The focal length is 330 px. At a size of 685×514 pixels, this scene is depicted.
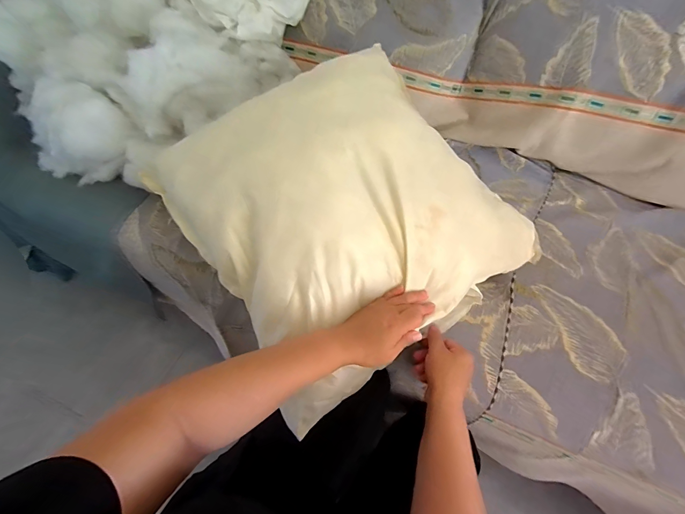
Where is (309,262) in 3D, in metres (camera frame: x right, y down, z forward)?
(-0.045, 0.007, 0.439)

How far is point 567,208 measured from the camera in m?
0.705

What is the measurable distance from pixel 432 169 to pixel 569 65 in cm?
45.9

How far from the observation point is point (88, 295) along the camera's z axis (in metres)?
1.131

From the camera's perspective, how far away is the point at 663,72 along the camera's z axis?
62.7 centimetres

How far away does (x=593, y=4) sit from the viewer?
630 mm

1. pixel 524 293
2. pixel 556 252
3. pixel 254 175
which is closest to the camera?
pixel 254 175

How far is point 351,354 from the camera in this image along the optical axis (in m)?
0.410

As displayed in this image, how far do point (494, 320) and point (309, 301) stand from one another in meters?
0.324

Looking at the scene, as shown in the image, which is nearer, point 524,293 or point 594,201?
point 524,293

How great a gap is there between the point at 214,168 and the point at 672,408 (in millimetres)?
765

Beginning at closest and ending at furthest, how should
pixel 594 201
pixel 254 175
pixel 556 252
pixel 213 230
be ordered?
pixel 254 175, pixel 213 230, pixel 556 252, pixel 594 201

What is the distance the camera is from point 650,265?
636mm

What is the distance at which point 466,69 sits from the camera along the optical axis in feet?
2.606

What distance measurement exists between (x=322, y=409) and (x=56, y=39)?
0.896 metres

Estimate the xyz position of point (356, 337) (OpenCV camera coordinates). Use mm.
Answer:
(18, 103, 415)

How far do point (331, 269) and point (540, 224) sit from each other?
0.506m

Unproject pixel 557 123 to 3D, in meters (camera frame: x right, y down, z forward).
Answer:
(0.462, -0.288, 0.700)

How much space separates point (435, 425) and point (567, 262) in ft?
1.458

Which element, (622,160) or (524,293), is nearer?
(524,293)

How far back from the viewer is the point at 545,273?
617 mm

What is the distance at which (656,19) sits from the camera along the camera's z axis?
0.610 m

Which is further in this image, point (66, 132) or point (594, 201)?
point (594, 201)
